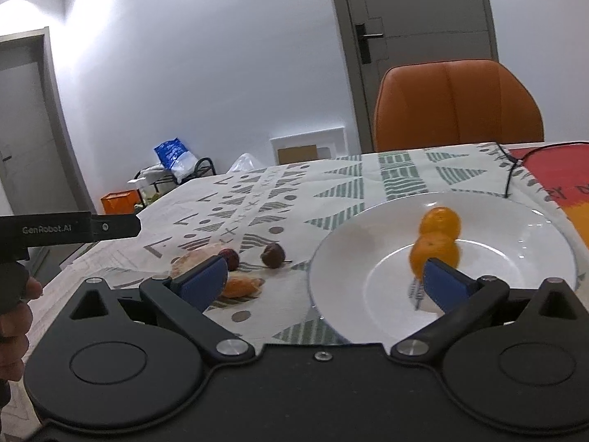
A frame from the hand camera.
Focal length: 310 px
**Give your best guess for how wide the dark round fruit is. Use m.**
0.026 meters

**What's the length of the vector from the white plate at pixel [521, 243] to the dark round fruit at pixel [272, 254]? Use m.**
0.236 meters

